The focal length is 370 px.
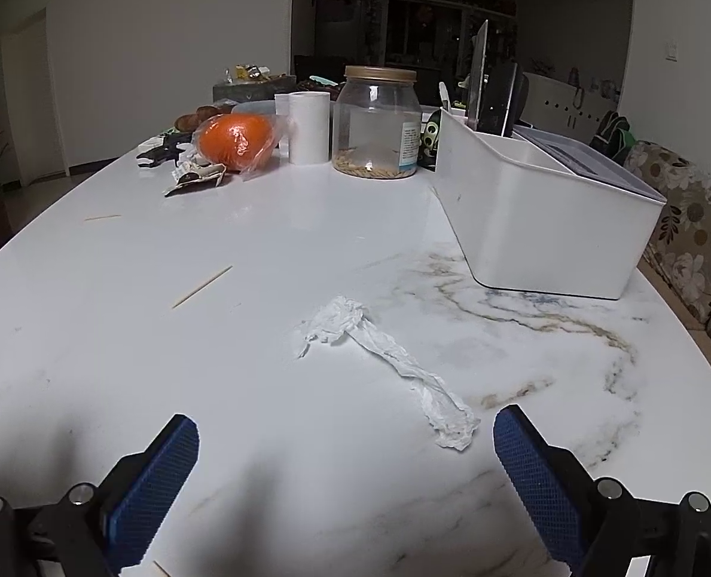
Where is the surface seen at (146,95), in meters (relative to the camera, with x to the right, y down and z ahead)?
(-1.774, -1.706, 2.483)

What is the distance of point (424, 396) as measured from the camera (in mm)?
190

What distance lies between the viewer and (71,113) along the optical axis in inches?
95.21

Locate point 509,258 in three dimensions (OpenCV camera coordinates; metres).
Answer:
(0.116, -0.023, 0.258)

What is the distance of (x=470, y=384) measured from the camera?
0.20 meters

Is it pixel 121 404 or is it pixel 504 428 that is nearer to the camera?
pixel 504 428

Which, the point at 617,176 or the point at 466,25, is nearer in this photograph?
the point at 617,176

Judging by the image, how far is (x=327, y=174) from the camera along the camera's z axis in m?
0.47

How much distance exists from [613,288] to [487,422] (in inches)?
7.79

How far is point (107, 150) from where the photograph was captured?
271.9 centimetres

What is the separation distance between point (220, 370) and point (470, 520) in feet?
0.51

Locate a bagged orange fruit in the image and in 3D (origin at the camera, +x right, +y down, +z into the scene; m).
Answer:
(235, 138), at (-0.149, -0.191, 0.420)

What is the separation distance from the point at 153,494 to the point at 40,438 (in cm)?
14.9

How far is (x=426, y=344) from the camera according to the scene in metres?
0.23

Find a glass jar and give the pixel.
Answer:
(376, 123)

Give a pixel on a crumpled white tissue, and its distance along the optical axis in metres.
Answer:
[396, 359], 0.205 metres

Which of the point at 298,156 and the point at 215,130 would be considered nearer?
the point at 215,130

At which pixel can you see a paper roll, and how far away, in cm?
(308, 126), 46.7 cm

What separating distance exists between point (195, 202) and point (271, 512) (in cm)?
35.1

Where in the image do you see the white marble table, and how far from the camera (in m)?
(319, 234), 0.332 m

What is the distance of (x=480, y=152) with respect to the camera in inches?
10.41

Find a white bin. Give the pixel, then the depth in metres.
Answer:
[546,216], 0.235 metres

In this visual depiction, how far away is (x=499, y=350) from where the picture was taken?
22.3 cm
